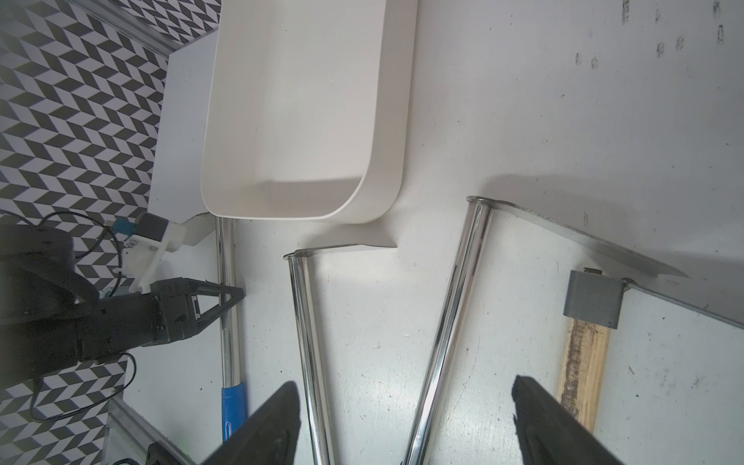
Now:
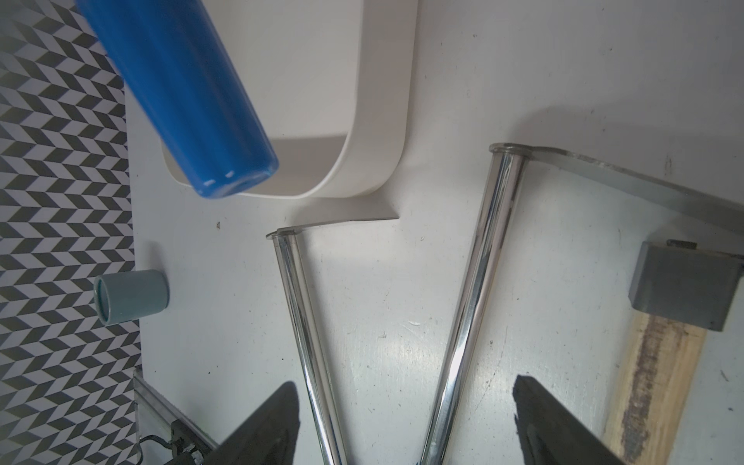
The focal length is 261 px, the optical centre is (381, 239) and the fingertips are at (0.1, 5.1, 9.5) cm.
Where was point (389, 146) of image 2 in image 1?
[388, 189]
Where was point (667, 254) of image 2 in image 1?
[581, 276]
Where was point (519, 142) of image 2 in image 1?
[486, 196]
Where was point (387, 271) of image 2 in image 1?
[384, 290]
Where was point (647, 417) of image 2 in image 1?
[576, 397]
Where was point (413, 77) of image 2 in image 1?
[411, 144]
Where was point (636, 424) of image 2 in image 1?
[570, 403]
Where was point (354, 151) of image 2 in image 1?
[365, 188]
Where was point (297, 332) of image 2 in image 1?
[301, 342]
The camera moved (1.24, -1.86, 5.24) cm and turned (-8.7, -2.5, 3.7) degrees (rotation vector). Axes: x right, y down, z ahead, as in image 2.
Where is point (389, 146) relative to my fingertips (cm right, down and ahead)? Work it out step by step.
In image 1: (388, 189)
Lens distortion: small
Without the rotation = (388, 189) rotated by (8.7, 2.5, -3.7) degrees = (395, 145)
Parallax in x = 395 − 389 = 6 px, too small to triangulate
Estimated depth ≈ 19.0 cm
Right of the camera ≈ 0.6 cm
Down from the camera ≈ -6.4 cm
Offset = (right, down, depth) − fingertips = (0.6, -6.4, 19.0) − (0.1, 5.1, 9.5) = (0.5, -11.5, 9.5) cm
Would closing now pinch that exact spot? no
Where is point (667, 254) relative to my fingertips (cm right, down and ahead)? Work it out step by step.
In image 1: (581, 276)
Lens distortion: small
Without the rotation = (581, 276) rotated by (8.7, 2.5, -3.7) degrees = (599, 223)
Parallax in x = 599 − 667 = -68 px
Pixels from centre = 599 − 381 = 218 px
Depth = (focal length × move right − pixels from centre × move ahead) / parallax = (261 × 1.24 − 218 × 5.24) / (-68) = (323.64 − 1142.32) / (-68) = -818.68 / (-68) = 12.0 cm
Right of the camera = (x − centre x) × depth / focal length = (667 − 381) × 12.0 / 261 = 13.1 cm
Down from the camera = (y − centre y) × depth / focal length = (254 − 239) × 12.0 / 261 = 0.7 cm
Offset = (right, down, depth) − fingertips = (13.1, 0.7, 12.0) − (0.1, 5.1, 9.5) = (13.0, -4.4, 2.5) cm
Would closing now pinch that exact spot? no
